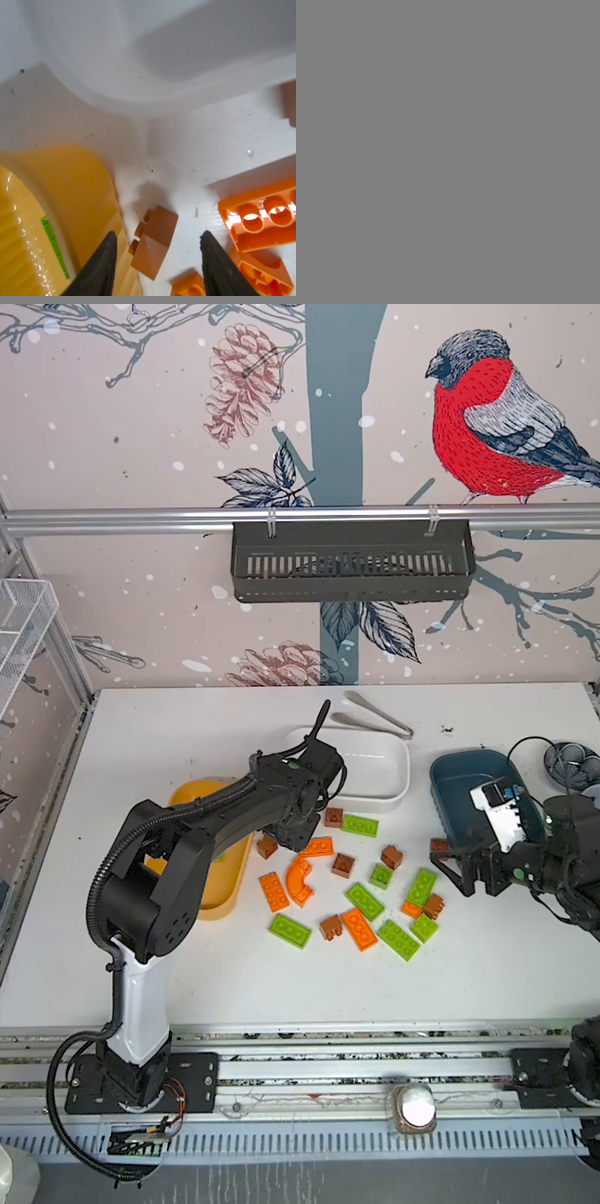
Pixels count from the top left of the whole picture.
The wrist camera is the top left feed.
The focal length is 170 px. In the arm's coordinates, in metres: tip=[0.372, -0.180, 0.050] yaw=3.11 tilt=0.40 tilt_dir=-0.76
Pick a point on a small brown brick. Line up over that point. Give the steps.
Small brown brick: at (154, 243)
Going straight down, the gripper lands at: (171, 201)
Offset right in the picture ≈ -0.006 m
Offset up in the picture ≈ -0.013 m
Picture right, in the arm's axes = (cos(yaw), sin(yaw)) = (cos(3.11), sin(3.11)) = (-1.000, 0.032)
Picture up, in the arm's axes = (-sin(yaw), cos(yaw)) = (-0.032, -1.000)
Move = offset right × picture right + offset up × picture up = -0.006 × (-1.000, 0.032) + (-0.013) × (-0.032, -1.000) = (0.006, 0.013) m
Goal = tip + move = (0.372, -0.180) + (0.006, 0.013) = (0.378, -0.167) m
Length of the move = √(0.006² + 0.013²) = 0.014 m
Already lined up (within 0.02 m)? 0.014 < 0.02, so yes
